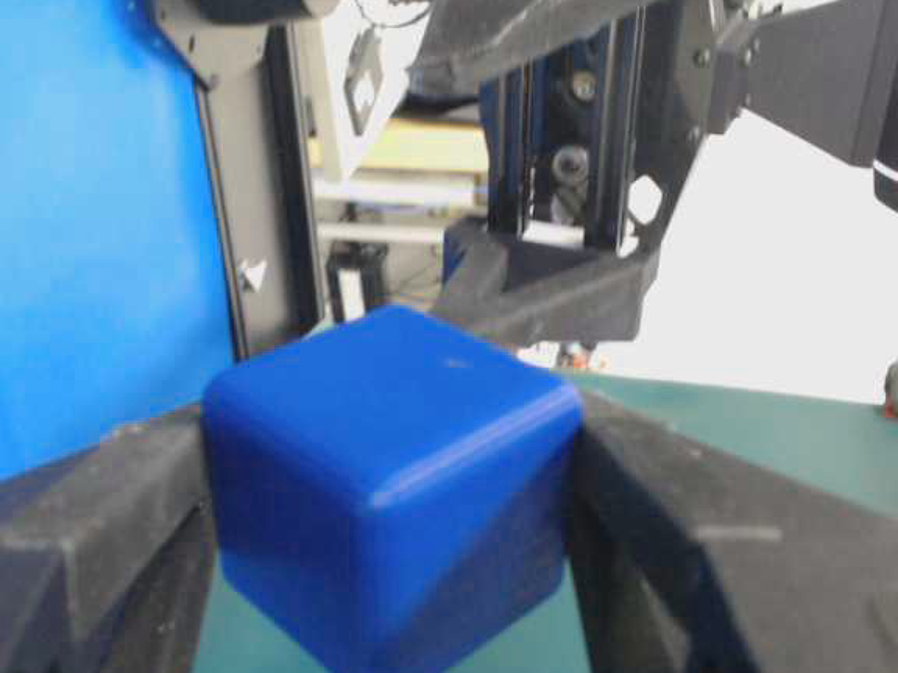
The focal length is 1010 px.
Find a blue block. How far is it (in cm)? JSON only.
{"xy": [390, 454], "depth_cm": 12.1}
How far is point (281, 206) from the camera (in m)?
0.833
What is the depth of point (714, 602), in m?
0.089
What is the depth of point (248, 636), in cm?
63.2
